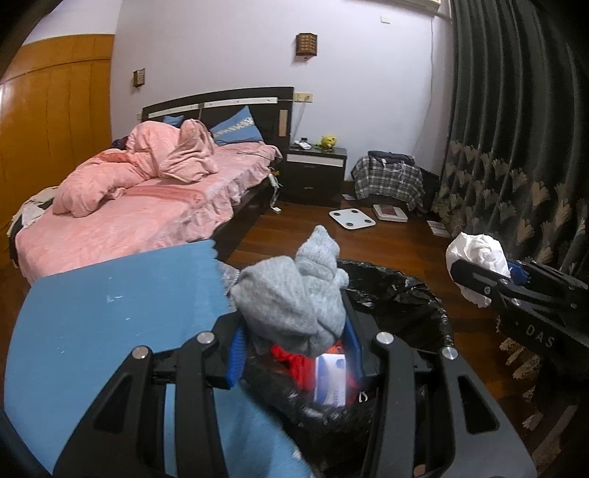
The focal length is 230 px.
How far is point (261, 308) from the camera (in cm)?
8.6
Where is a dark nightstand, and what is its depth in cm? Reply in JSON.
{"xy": [317, 169], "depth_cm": 175.5}
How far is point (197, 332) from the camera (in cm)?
29.6
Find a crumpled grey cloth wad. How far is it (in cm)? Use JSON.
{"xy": [295, 298], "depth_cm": 8.4}
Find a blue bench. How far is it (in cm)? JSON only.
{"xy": [110, 320], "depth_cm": 27.7}
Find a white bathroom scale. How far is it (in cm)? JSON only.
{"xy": [352, 219], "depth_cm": 171.9}
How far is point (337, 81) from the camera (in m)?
1.66
